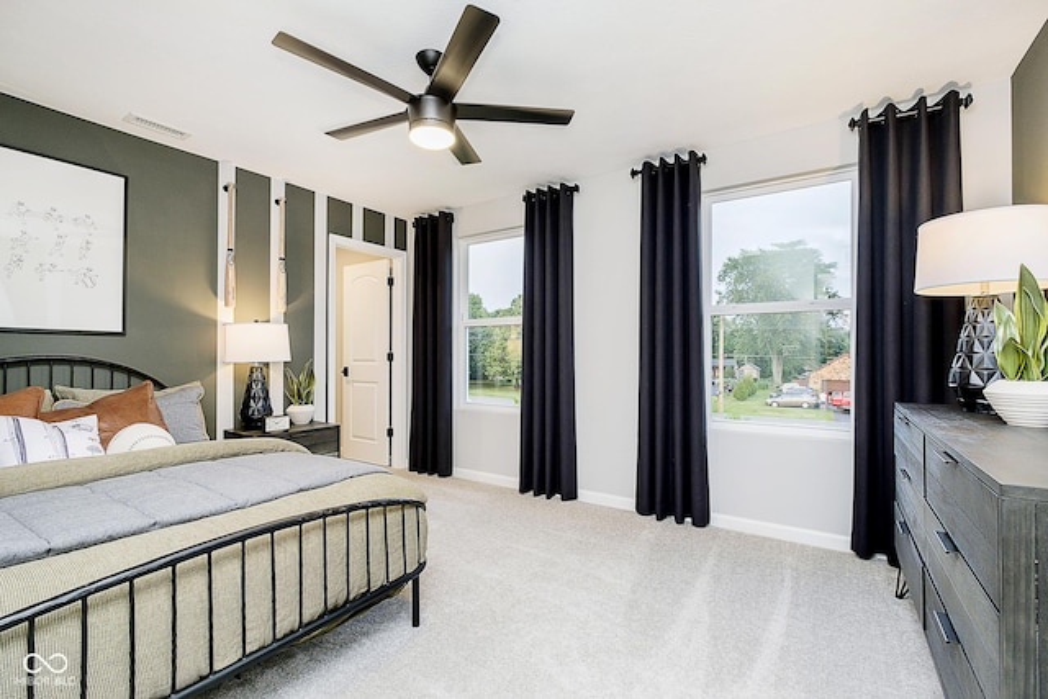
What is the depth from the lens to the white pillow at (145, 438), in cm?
238.1
